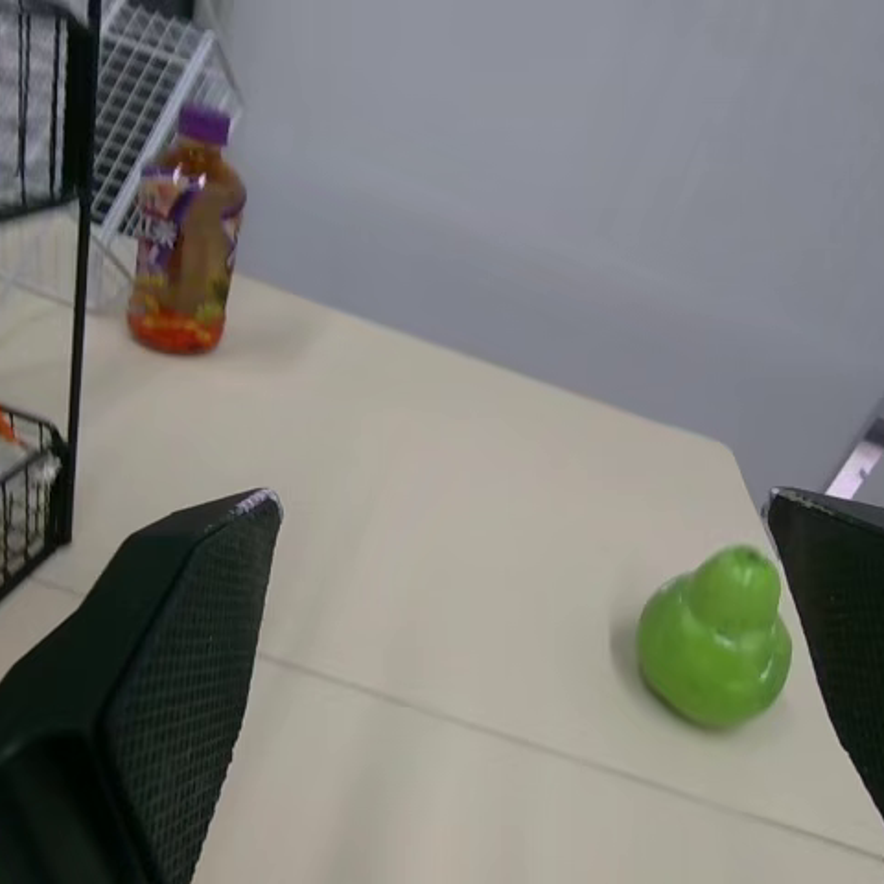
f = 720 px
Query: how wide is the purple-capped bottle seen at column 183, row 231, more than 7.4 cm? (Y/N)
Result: N.
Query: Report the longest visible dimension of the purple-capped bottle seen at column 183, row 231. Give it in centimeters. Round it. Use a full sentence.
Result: Tip to tip, the purple-capped bottle seen at column 183, row 231 measures about 15 cm.
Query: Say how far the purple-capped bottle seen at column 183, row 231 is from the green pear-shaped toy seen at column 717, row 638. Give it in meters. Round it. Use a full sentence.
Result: The direct distance between the purple-capped bottle seen at column 183, row 231 and the green pear-shaped toy seen at column 717, row 638 works out to 0.37 m.
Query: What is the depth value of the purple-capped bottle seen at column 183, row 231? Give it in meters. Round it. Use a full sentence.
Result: The purple-capped bottle seen at column 183, row 231 sits 0.43 m from the camera.
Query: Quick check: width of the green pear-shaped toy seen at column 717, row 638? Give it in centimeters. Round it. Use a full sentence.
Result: Width-wise, the green pear-shaped toy seen at column 717, row 638 comes in at 7 cm.
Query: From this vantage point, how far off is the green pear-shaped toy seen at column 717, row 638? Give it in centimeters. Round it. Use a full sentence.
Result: The distance from the camera to the green pear-shaped toy seen at column 717, row 638 is 31 cm.
